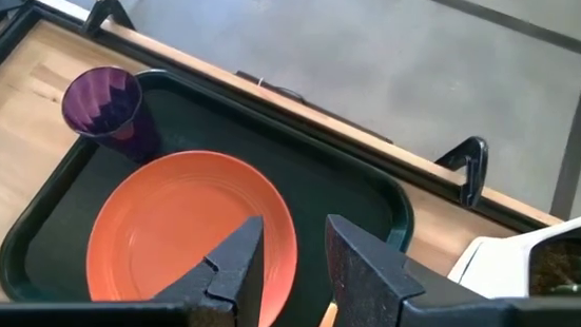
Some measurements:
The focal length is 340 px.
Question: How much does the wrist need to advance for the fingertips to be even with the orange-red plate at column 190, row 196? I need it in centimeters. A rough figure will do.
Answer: 32 cm

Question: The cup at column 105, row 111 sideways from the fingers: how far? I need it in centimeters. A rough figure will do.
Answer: left by 21 cm

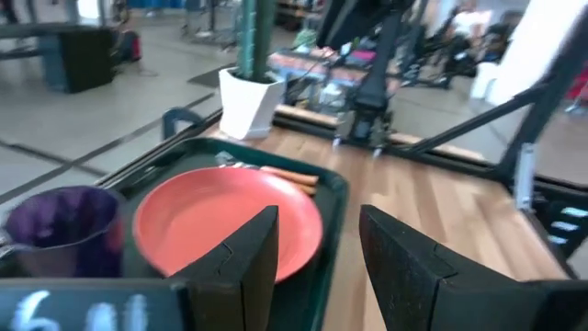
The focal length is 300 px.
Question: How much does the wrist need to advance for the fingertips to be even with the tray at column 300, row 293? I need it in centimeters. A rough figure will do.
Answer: 19 cm

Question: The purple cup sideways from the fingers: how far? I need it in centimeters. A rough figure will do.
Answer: left by 24 cm

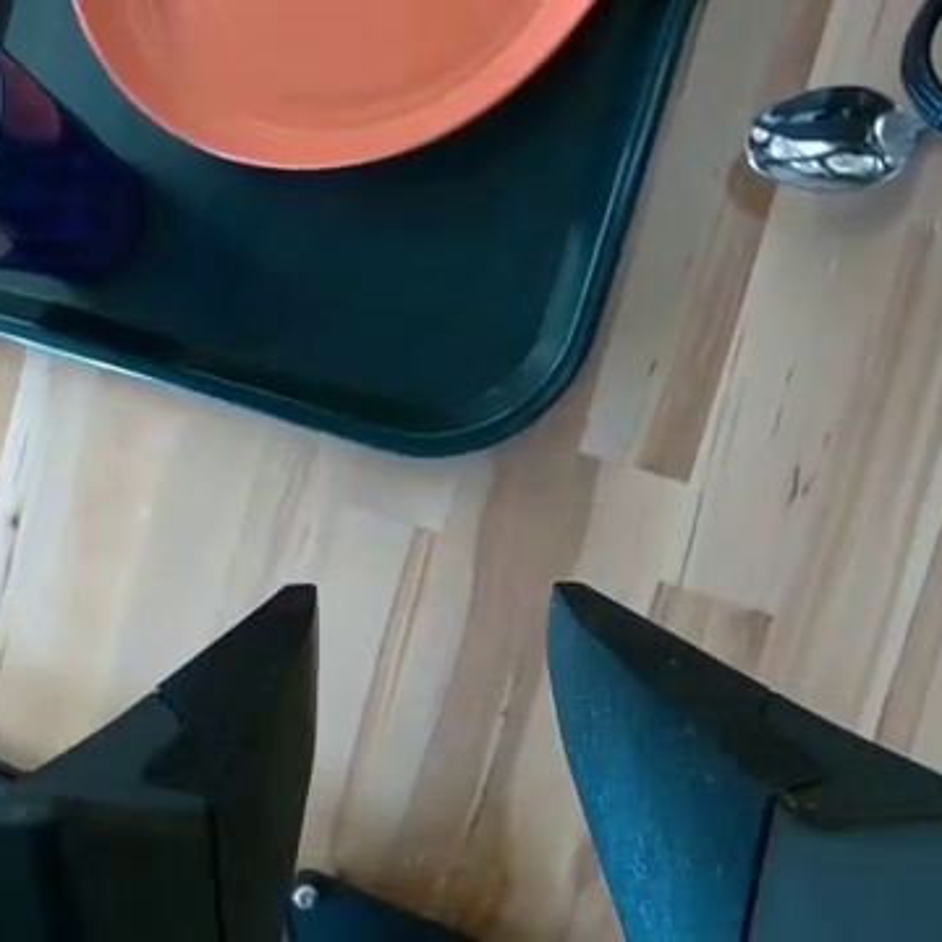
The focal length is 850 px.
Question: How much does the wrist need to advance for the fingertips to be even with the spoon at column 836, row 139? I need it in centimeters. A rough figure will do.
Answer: 23 cm

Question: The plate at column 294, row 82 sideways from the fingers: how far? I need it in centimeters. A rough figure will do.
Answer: left by 4 cm

